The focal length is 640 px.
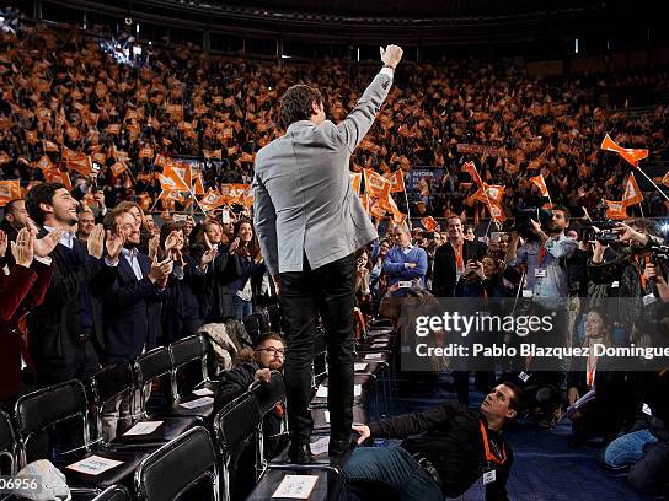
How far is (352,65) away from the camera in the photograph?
24.2 m

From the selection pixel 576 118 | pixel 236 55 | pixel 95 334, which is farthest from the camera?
pixel 236 55

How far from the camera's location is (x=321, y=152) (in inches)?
99.9

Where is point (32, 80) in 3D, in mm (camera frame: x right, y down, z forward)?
(-6425, -3625, 13691)

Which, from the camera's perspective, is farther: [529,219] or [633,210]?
[633,210]

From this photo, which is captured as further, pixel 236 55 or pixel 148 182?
pixel 236 55

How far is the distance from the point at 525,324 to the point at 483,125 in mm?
14108

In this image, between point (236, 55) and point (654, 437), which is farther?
point (236, 55)

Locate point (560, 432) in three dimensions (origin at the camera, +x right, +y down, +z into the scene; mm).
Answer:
(2074, 1678, 5922)

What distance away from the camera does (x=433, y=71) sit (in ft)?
77.2

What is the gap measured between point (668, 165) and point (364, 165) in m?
8.26

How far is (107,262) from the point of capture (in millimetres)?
4165

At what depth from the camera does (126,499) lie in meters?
2.02

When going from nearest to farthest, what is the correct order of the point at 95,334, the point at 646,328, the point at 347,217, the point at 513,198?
the point at 347,217, the point at 95,334, the point at 646,328, the point at 513,198

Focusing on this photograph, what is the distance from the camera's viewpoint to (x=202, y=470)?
255cm

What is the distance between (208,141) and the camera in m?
16.6

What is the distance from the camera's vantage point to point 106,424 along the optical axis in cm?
418

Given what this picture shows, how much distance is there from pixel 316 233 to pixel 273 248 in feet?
0.97

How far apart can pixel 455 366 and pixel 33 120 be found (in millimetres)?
10138

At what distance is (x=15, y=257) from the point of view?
2.89m

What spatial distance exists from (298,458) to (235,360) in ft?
6.09

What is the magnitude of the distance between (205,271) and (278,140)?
11.8 ft

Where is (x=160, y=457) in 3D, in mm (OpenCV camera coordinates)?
(-629, 749, 2327)
